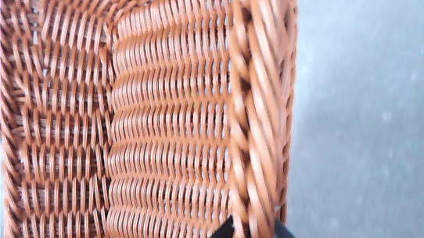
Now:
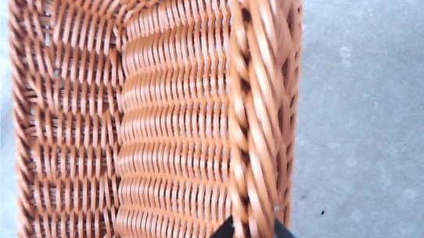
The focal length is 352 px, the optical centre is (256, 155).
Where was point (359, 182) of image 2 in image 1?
[296, 224]
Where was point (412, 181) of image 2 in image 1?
[334, 215]
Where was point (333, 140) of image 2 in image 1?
hidden
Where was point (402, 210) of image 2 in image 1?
out of view
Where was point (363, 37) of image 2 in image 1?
hidden
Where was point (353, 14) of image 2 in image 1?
hidden
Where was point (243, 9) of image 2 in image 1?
moved
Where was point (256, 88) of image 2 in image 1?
moved
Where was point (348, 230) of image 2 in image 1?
out of view
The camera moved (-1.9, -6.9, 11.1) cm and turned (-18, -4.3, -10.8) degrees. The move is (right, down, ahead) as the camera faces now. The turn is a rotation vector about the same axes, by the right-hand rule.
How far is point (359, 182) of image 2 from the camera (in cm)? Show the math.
In image 1: (296, 224)
Lens distortion: small
With the camera's turn undone = (296, 224) rotated by (18, 4.3, 10.8) degrees = (319, 122)
Shift in y = 122 - 182 = -60 px
Pixels from centre = 122 - 155 = -33 px
Depth = (focal length * move down - pixels from centre * move ahead) / shift = (352 * (-6.9) - (-33) * 11.1) / (-60) = (-2428.8 - (-366.3)) / (-60) = -2062.5 / (-60) = 34.4 cm
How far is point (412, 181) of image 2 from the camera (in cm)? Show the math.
In image 1: (334, 215)
Lens distortion: small
With the camera's turn undone = (334, 215) rotated by (18, 4.3, 10.8) degrees = (359, 120)
Shift in y = 120 - 181 = -61 px
Pixels from centre = 120 - 155 = -35 px
Depth = (focal length * move down - pixels from centre * move ahead) / shift = (352 * (-6.9) - (-35) * 11.1) / (-61) = (-2428.8 - (-388.5)) / (-61) = -2040.3 / (-61) = 33.4 cm
